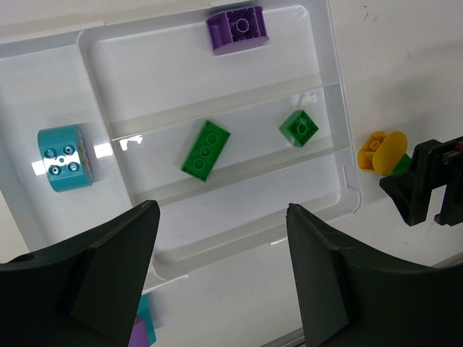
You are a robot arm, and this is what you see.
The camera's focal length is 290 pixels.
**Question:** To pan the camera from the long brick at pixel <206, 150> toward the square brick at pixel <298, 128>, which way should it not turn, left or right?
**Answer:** Left

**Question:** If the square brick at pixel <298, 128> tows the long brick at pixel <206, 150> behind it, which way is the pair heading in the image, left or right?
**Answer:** Right

